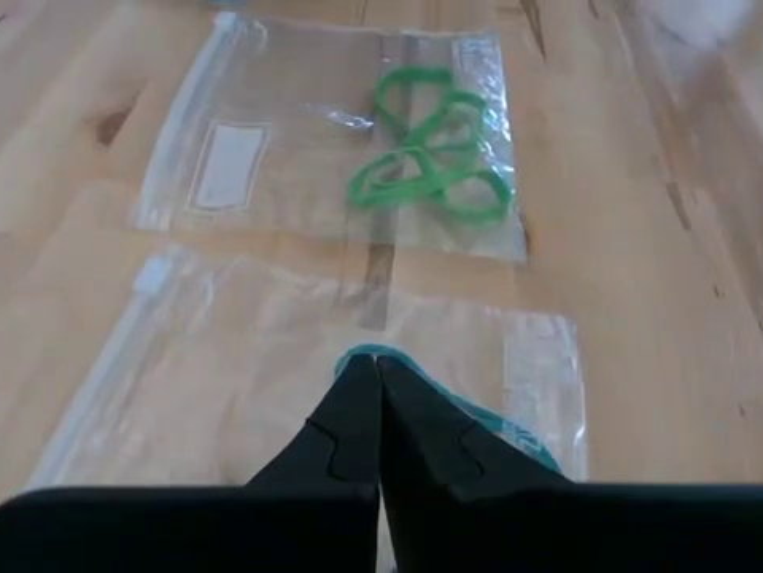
Sideways distance, fingertips to the white label @ column 232, row 148?
[A] 5.4 cm to the left
[B] 5.4 cm to the right
[A] 5.4 cm to the left
Would the gripper still be short of the white label @ column 232, row 148 after advancing 30 cm in the direction it points?
[A] No
[B] Yes
[A] No
